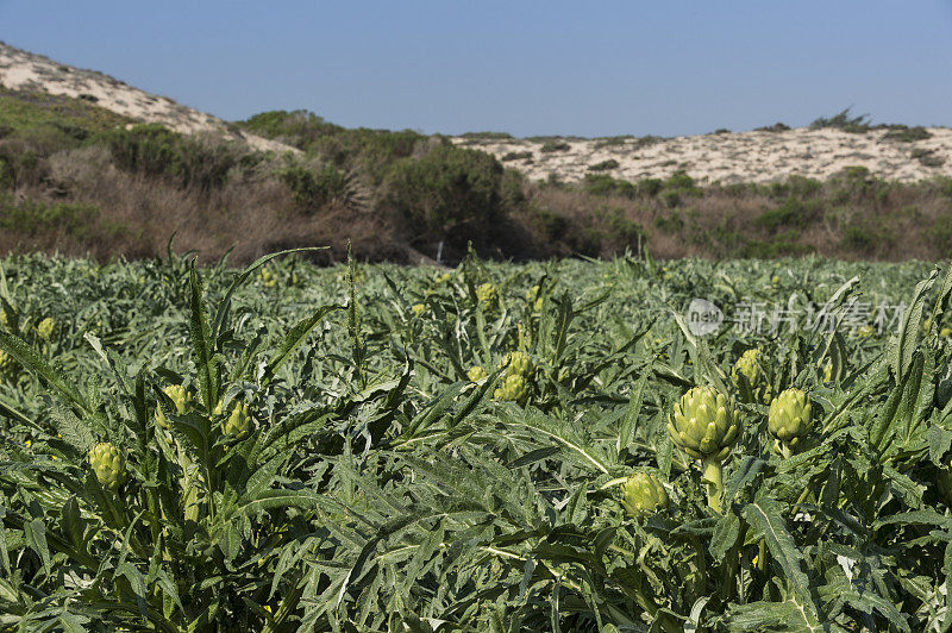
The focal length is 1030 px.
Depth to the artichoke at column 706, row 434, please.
85.8 centimeters.
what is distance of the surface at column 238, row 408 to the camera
99.5 centimeters.
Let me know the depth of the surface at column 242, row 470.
93.4 centimeters.
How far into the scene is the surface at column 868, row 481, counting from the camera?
86.2 centimeters.
